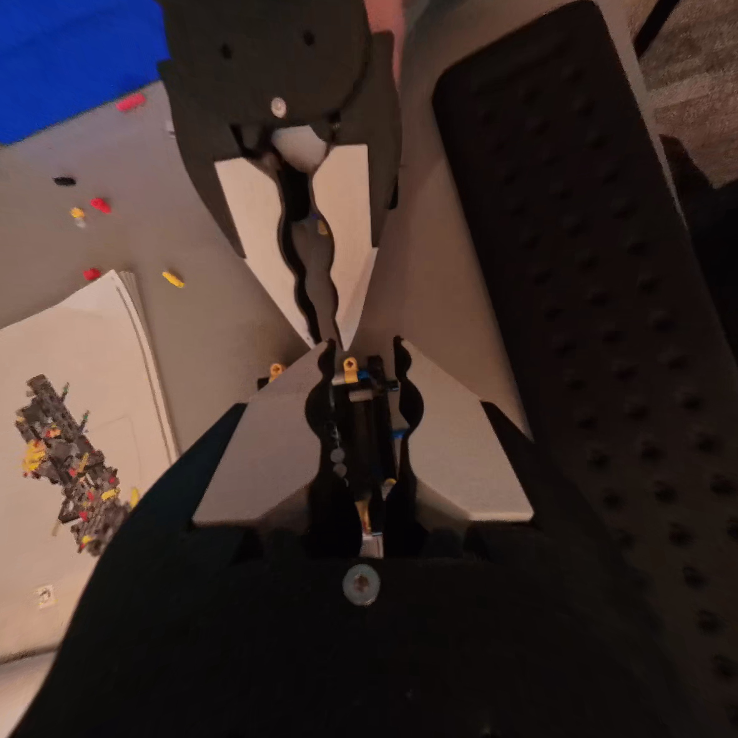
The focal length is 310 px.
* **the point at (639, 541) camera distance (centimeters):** 16
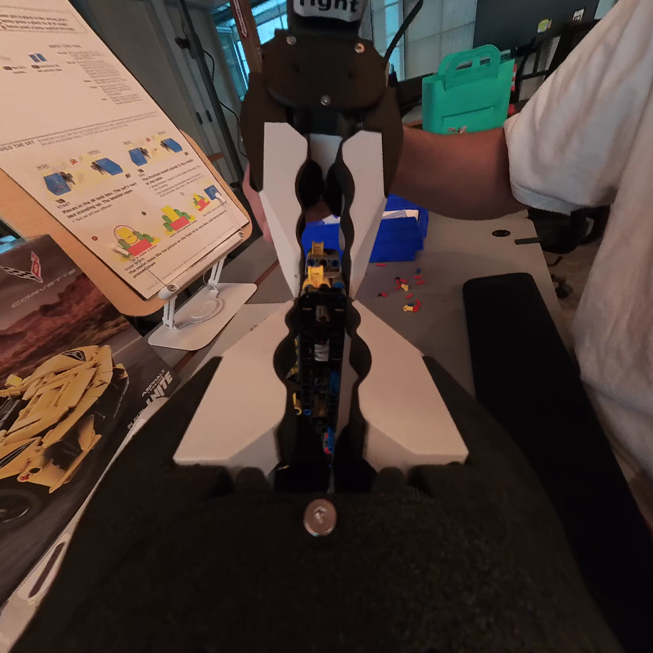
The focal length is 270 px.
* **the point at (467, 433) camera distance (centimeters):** 7
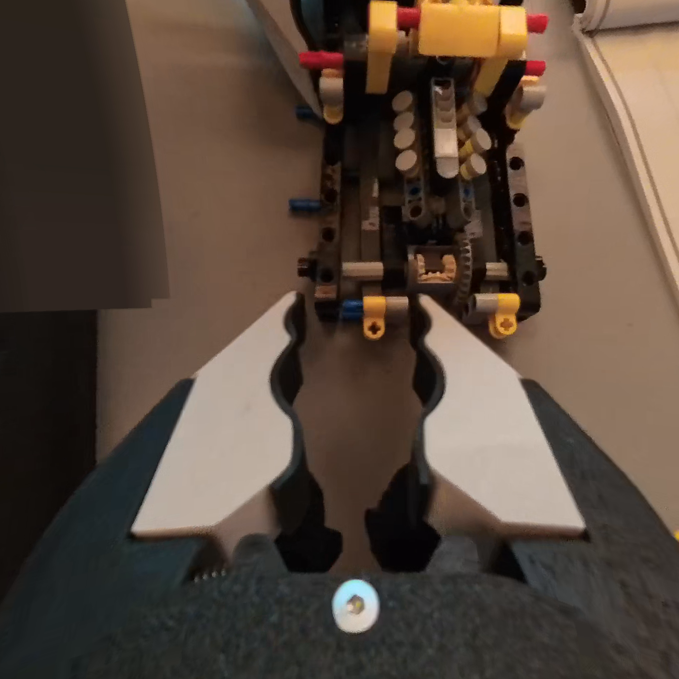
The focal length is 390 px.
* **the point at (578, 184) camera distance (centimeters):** 18
